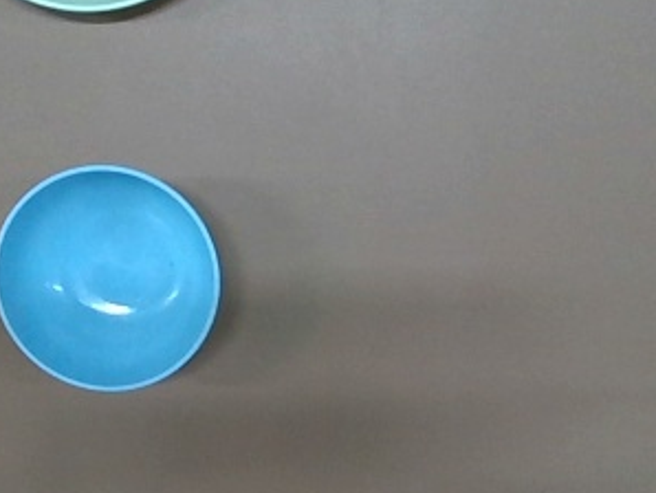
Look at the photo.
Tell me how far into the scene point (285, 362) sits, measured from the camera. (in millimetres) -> 559
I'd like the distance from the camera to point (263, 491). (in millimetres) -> 572
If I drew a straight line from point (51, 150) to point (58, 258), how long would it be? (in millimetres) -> 70
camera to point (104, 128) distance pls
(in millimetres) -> 532
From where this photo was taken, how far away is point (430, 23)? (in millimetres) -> 530
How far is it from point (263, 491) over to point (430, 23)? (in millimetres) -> 323
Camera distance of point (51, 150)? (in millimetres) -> 533
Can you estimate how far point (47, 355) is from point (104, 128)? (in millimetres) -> 146
